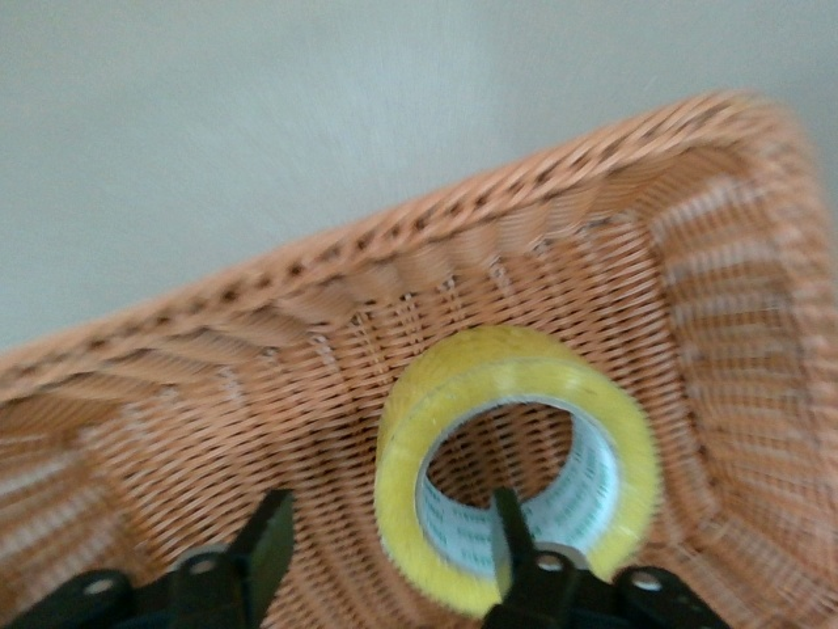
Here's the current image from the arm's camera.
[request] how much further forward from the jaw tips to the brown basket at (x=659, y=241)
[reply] About 7.3 centimeters, forward only.
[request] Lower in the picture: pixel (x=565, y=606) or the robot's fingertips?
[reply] Pixel (x=565, y=606) is lower in the picture.
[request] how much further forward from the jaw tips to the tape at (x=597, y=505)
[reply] About 4.5 centimeters, forward only.
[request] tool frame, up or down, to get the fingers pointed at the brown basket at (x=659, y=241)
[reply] You'd move up.
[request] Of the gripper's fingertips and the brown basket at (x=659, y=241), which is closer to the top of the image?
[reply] The brown basket at (x=659, y=241) is nearer the top of the image than the gripper's fingertips.
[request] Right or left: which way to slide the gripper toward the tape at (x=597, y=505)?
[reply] The tape at (x=597, y=505)? right.
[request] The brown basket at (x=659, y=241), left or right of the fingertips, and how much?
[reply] Around 11.7 centimeters to the right.
